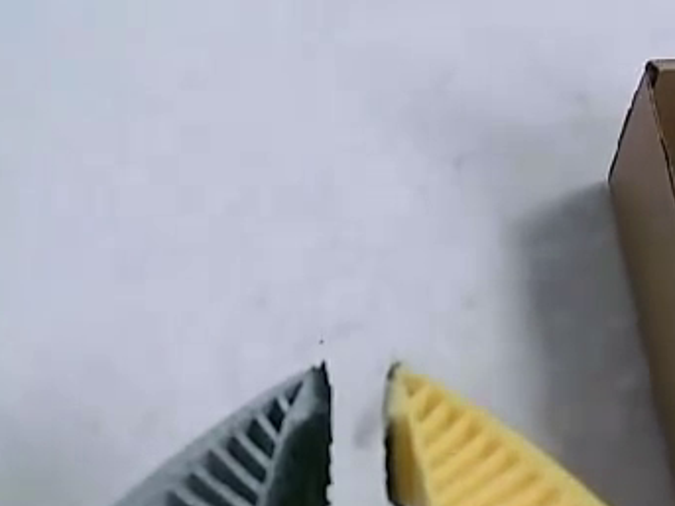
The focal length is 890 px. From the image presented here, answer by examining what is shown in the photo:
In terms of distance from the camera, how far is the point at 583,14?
341 mm

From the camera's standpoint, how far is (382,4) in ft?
1.131

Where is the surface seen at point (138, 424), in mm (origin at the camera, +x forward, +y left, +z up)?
(247, 54, -46)

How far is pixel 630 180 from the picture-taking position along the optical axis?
269mm

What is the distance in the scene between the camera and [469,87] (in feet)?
1.048

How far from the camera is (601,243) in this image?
0.280m

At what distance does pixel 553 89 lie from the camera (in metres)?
0.319

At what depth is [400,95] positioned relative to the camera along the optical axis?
31.8 centimetres

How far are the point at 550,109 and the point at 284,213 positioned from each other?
0.104 m

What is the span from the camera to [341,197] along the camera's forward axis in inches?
11.49

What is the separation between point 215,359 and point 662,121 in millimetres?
152

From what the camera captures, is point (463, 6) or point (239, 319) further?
point (463, 6)

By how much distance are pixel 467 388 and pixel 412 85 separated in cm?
12.1

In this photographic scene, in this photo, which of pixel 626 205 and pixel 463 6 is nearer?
pixel 626 205

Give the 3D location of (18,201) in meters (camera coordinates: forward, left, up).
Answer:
(0.290, 0.101, 0.016)

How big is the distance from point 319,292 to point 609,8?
0.172 m

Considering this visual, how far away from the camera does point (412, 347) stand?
0.854ft

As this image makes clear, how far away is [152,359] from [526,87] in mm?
163

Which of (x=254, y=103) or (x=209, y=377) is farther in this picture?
(x=254, y=103)

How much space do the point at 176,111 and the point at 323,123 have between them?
0.169ft

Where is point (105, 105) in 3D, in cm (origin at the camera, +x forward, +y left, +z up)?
(31.5, 8.1, 5.2)
